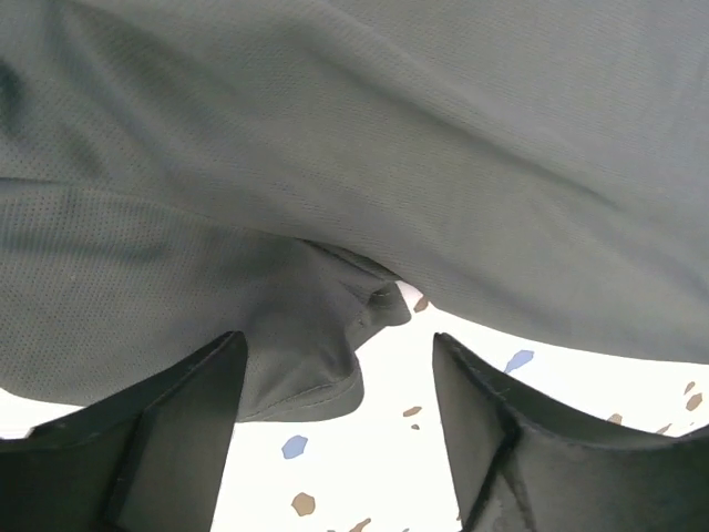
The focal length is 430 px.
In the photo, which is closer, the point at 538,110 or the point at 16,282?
the point at 16,282

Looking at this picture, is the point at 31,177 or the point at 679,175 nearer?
the point at 31,177

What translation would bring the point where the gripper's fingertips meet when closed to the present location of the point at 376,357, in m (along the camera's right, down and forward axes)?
(0.015, 0.015, 0.046)

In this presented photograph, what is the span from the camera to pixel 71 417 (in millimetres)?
79

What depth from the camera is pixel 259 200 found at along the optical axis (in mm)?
146

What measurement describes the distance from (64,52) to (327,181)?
81mm

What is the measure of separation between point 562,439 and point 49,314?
0.16 metres

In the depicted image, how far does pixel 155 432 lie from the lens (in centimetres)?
8.0

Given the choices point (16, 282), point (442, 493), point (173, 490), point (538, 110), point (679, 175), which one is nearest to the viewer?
point (173, 490)

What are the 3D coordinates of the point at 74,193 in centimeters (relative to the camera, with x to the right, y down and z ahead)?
(-8.6, -2.3, 12.8)

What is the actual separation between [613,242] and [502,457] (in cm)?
16.4

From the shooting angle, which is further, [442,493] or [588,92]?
[442,493]

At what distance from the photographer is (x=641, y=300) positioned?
23.0 cm

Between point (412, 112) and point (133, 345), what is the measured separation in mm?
130

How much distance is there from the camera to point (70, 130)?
0.398 ft

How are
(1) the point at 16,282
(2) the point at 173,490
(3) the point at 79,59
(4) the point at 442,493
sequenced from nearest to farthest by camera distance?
(2) the point at 173,490 → (3) the point at 79,59 → (1) the point at 16,282 → (4) the point at 442,493

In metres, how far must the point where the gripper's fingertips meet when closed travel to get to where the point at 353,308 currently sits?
0.03

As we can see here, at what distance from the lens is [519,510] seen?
0.232ft

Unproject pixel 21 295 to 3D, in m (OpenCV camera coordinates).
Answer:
(-0.110, 0.008, 0.138)

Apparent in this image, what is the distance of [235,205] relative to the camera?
0.474 feet

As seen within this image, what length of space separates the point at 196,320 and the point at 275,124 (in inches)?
3.02

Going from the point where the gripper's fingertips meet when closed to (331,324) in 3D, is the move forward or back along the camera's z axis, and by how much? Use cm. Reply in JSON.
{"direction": "forward", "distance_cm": 2.4}

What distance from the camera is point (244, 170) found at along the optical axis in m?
0.14

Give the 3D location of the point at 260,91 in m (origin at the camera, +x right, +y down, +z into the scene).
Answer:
(-0.031, -0.054, 0.131)

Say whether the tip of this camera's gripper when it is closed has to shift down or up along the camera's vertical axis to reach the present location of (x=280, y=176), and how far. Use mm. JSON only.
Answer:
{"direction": "up", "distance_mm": 55}

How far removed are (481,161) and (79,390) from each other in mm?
173

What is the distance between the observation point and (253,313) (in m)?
0.16
